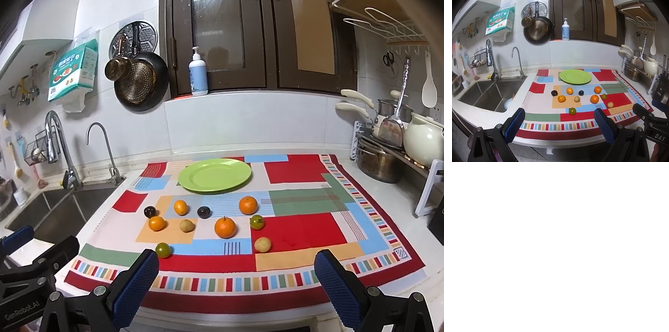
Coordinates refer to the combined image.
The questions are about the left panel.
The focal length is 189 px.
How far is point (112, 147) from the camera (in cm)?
66.4
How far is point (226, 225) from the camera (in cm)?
34.3
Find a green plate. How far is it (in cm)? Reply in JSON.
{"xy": [215, 173], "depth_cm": 59.4}
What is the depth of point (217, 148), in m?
0.683
